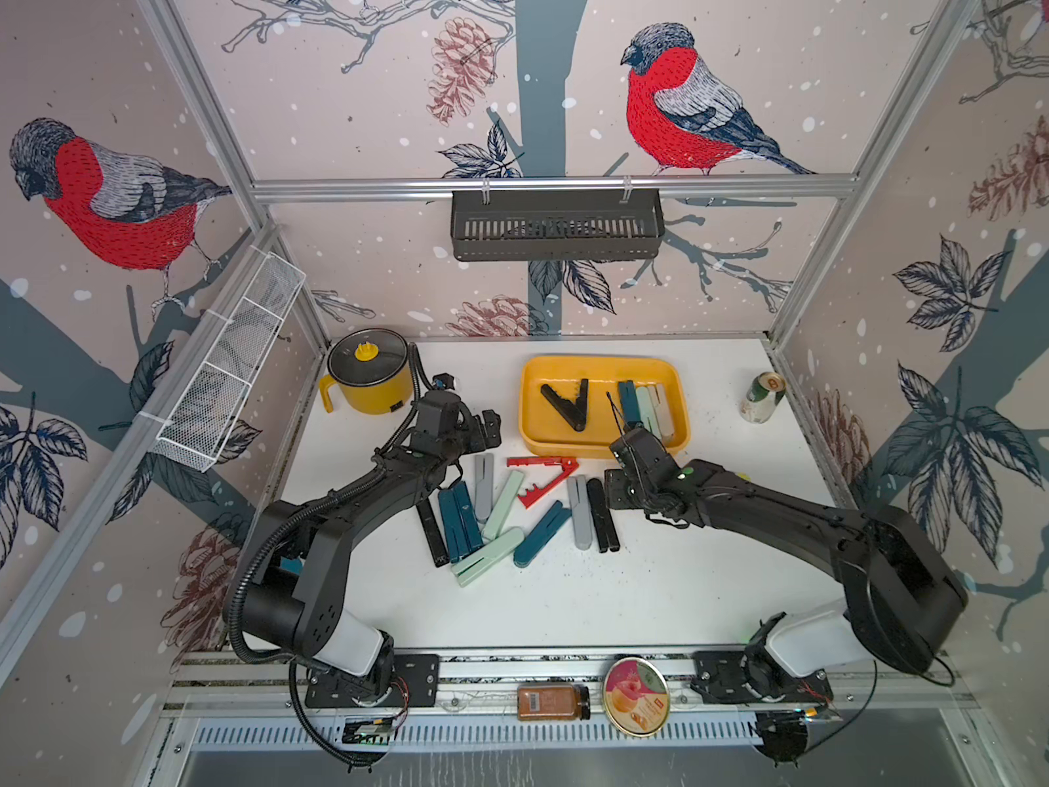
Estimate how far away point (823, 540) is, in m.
0.47
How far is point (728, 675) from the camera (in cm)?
74.4
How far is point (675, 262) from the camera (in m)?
1.12
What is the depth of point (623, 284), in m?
1.17
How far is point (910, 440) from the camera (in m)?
0.81
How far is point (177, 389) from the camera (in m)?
0.69
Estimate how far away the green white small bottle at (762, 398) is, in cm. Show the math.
Actual span ≈ 12.2 cm
Edges: (749, 423), (774, 372)
Span in pixels = √((774 - 749)² + (423 - 372)²) = 57 px
Focal length ≈ 480 px
Depth = focal length × actual span / span in pixels = 480 × 12.2 / 57 = 102.7 cm
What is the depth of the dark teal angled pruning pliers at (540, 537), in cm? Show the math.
Actual span ≈ 13.6 cm
Edges: (517, 566), (564, 508)
Span in pixels = √((564 - 517)² + (566 - 508)²) = 75 px
Depth = focal length × actual span / span in pixels = 480 × 13.6 / 75 = 87.0 cm
